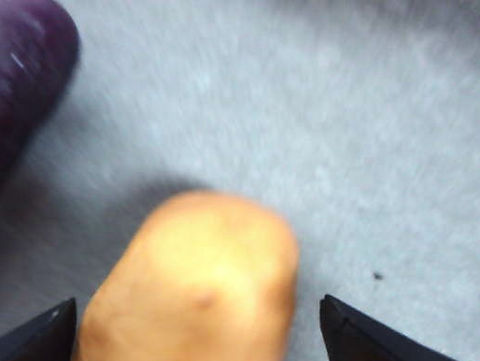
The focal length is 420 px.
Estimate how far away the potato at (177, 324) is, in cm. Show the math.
Physical span ≈ 5.6 cm
Edge pixels: (87, 306), (286, 347)
Apparent span = √((286 − 87)² + (347 − 306)²) = 203 px
Distance from the camera = focal length × physical span ÷ apparent span = 420 × 5.6 ÷ 203 = 11.6 cm
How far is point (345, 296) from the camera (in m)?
0.16
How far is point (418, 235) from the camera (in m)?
0.16
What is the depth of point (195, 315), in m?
0.11
